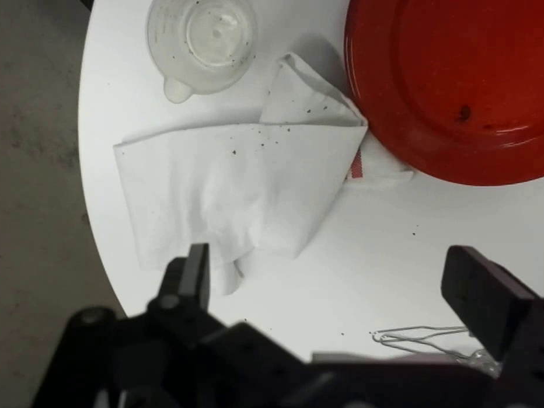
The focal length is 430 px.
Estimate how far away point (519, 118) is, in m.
0.375
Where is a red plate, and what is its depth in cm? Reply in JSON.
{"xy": [484, 75], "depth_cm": 36.6}
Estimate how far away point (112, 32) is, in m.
0.406
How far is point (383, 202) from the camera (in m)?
0.439
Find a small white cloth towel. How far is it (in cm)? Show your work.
Location: (232, 185)
Opposite edges: (134, 239), (364, 117)
Size in pixels = √((364 − 134)² + (239 − 117)²) = 260 px
Real size ≈ 27.8 cm
Distance = focal length × real size / size in pixels = 430 × 27.8 / 260 = 46.0 cm
